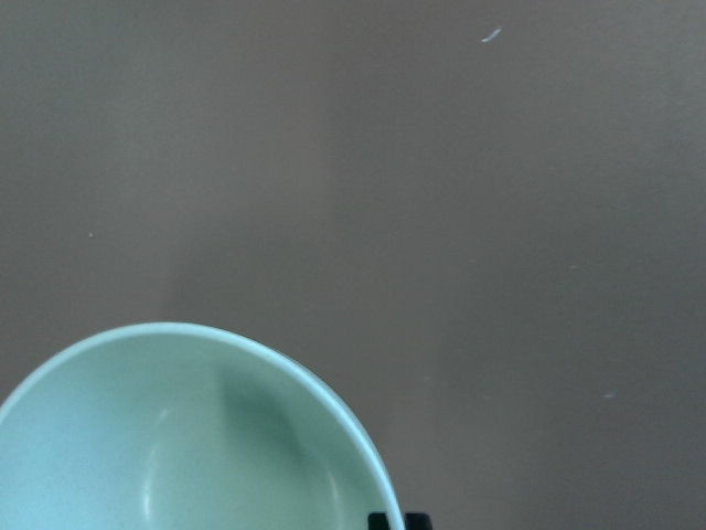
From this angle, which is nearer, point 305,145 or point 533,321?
point 533,321

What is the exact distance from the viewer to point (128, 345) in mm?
187

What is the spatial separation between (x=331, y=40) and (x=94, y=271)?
0.689ft

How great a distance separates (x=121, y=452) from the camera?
198mm

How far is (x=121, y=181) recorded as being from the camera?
339 millimetres

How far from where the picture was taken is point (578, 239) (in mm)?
227

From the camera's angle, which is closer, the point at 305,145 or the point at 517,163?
the point at 517,163

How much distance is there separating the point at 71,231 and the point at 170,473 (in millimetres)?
215

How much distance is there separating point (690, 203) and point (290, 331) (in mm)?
194

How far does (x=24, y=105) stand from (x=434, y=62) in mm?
323

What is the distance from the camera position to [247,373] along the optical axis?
0.667 feet

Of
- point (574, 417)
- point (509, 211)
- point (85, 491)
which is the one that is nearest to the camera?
point (85, 491)

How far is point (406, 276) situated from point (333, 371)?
0.061 m

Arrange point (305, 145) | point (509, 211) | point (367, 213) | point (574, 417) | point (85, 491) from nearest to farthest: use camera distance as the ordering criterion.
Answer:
1. point (85, 491)
2. point (574, 417)
3. point (509, 211)
4. point (367, 213)
5. point (305, 145)

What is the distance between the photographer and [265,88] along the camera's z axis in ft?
1.014

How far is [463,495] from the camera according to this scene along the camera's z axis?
0.225m

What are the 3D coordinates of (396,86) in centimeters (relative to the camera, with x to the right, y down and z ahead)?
(2.3, -9.5, 27.6)

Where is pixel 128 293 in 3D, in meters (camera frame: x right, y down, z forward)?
(-0.141, 0.019, 0.319)

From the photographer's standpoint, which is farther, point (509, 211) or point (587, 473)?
point (509, 211)

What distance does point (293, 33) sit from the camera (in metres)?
0.309

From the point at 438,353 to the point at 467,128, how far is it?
11.3cm

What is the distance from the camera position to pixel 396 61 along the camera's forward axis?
0.279 metres

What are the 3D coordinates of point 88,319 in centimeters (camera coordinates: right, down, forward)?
(-17.0, 3.6, 32.7)
